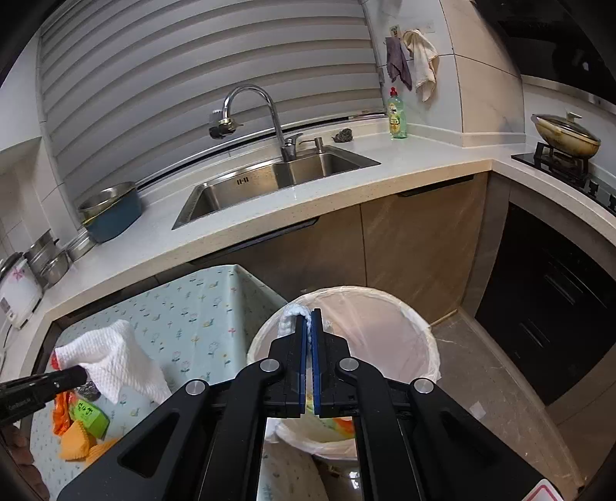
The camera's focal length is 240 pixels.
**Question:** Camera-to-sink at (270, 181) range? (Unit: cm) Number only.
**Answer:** 89.4

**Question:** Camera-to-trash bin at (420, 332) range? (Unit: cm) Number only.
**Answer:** 28.3

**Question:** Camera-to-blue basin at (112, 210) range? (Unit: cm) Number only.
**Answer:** 60.3

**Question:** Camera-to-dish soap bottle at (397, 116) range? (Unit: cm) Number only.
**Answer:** 78.1

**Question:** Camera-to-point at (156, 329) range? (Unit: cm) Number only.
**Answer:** 34.6

